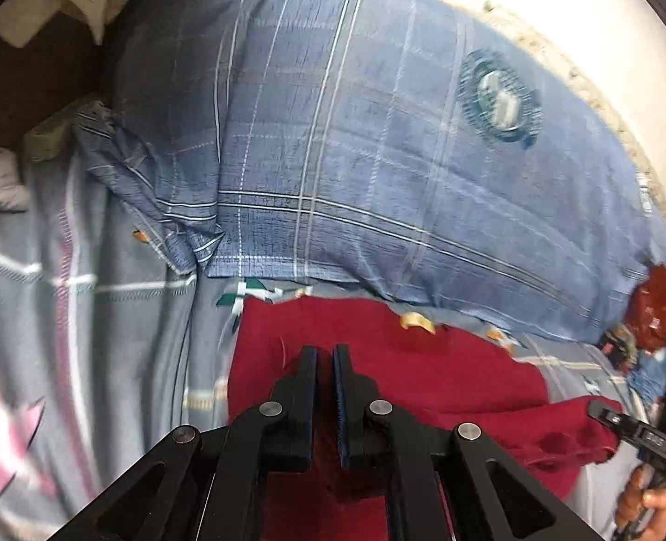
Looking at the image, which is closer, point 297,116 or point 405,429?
point 405,429

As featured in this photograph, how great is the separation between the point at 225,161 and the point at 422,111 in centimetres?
25.2

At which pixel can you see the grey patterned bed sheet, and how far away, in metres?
(88, 334), 0.176 metres

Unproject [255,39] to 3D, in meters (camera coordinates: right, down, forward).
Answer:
(-0.078, -0.245, 0.227)

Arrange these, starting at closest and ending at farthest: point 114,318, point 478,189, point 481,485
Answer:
point 481,485 → point 114,318 → point 478,189

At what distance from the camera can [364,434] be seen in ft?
0.221

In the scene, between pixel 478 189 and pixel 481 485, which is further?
pixel 478 189

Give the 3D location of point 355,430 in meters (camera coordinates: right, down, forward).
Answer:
(0.006, 0.042, 0.069)

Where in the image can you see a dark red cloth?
(435, 380)

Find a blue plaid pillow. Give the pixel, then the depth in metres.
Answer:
[366,149], 0.335 metres

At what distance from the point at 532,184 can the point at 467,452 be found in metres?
0.441

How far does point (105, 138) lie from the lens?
0.776 feet

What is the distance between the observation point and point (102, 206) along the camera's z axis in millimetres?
238

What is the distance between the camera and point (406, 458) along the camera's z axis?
5.4 cm

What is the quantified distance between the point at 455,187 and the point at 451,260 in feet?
0.330

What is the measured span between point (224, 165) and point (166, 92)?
0.120 m

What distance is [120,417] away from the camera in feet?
0.574

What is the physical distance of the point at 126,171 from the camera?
0.265 meters

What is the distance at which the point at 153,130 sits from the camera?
0.842 feet

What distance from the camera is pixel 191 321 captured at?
29.4 centimetres
